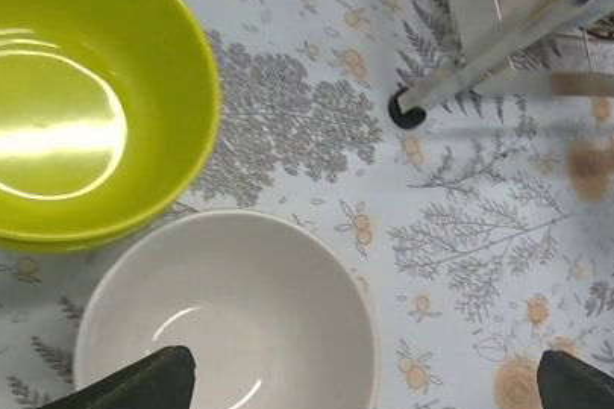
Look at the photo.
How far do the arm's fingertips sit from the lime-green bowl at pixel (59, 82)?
Distance from the claw tips to the lime-green bowl at pixel (59, 82) is estimated at 171 millimetres.

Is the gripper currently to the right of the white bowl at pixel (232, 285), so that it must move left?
yes

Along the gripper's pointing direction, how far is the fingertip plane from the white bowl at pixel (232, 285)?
For the fingertips to be even with the white bowl at pixel (232, 285), the arm must advance 99 millimetres.

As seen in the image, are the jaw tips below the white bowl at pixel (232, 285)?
Yes.

